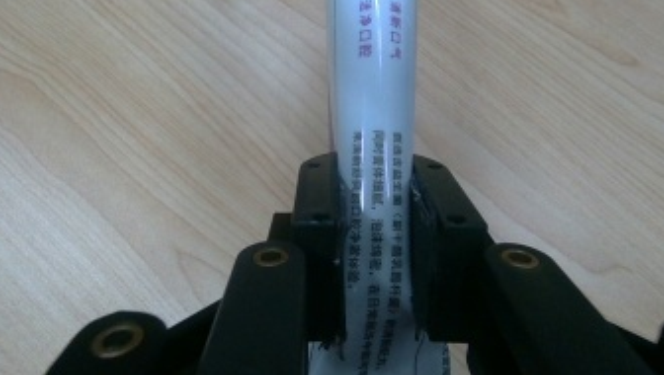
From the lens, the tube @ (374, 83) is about 0.093 m away.
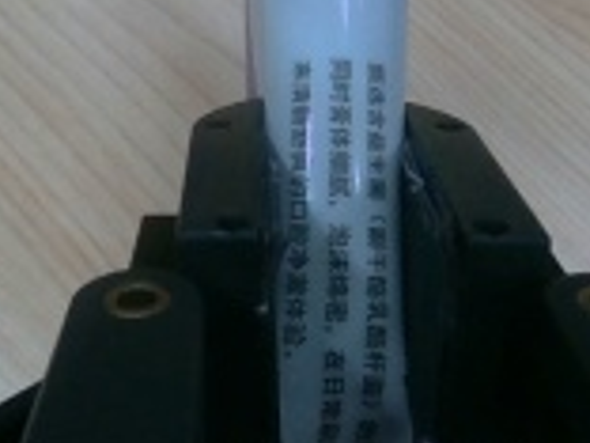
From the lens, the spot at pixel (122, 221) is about 0.226 m away.
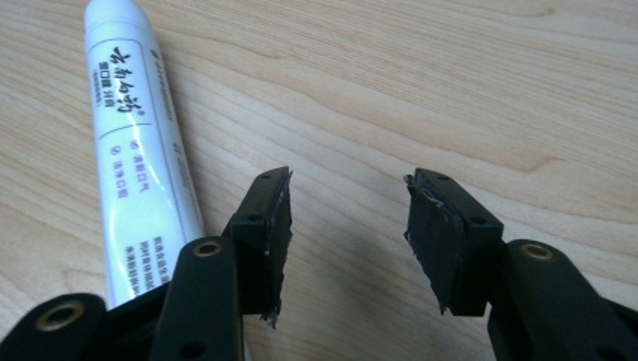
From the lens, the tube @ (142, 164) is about 0.111 m away.
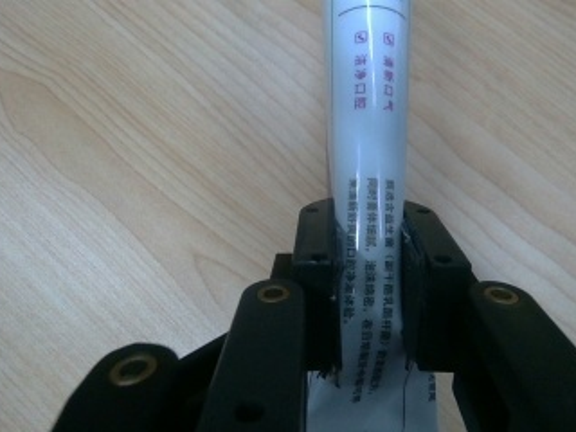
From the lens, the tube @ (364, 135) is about 0.092 m away.
